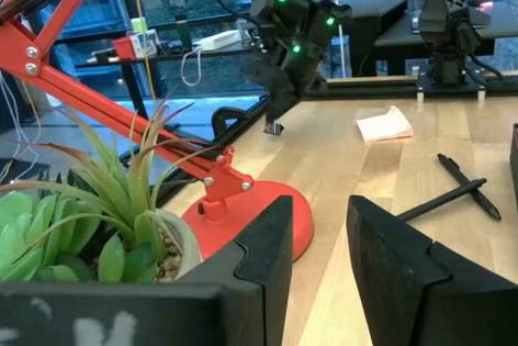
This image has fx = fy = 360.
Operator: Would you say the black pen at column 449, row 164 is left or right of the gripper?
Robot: right
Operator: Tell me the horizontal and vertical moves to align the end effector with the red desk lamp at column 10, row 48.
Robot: 23.2 cm to the left, then 3.6 cm up
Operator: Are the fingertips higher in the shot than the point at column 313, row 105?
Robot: no
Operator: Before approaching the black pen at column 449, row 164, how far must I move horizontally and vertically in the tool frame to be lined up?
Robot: 20.1 cm to the right, then 11.7 cm down
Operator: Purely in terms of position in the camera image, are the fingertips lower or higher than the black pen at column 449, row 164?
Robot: lower
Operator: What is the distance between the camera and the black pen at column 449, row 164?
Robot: 45.8 cm
